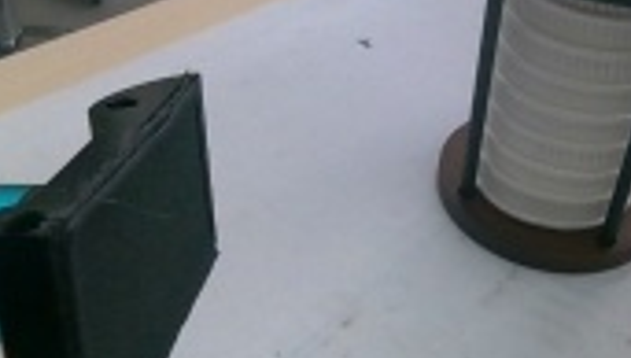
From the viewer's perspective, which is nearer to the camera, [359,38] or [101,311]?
[101,311]

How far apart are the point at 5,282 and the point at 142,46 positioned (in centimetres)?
44.0

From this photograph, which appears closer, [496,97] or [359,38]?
[496,97]

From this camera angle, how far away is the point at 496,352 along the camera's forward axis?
30.5cm

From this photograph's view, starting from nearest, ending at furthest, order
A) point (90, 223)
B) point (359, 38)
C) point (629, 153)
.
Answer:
point (90, 223) < point (629, 153) < point (359, 38)

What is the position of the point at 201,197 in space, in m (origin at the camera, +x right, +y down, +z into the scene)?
(-0.013, 0.002, 0.097)

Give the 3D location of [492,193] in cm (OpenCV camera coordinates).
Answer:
(7.9, 0.6, 34.7)

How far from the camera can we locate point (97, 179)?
0.075 meters

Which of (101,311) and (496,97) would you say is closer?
(101,311)

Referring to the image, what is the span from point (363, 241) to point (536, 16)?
0.403 feet

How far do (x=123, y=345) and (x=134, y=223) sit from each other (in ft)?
0.037

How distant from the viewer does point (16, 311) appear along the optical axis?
70 millimetres

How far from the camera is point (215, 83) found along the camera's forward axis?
1.449 ft

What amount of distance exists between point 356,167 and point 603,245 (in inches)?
4.79

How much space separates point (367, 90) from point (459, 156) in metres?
0.084

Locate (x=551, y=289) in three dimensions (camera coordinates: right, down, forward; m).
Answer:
(0.099, 0.046, 0.329)

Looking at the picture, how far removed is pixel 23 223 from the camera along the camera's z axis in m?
0.069

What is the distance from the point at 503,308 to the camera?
32.1cm

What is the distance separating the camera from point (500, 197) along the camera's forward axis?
345mm

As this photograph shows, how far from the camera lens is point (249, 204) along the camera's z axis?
36.7cm

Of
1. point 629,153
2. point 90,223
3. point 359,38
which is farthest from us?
point 359,38

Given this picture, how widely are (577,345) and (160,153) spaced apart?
0.261 meters

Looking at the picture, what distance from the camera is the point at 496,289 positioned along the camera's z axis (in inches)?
12.95
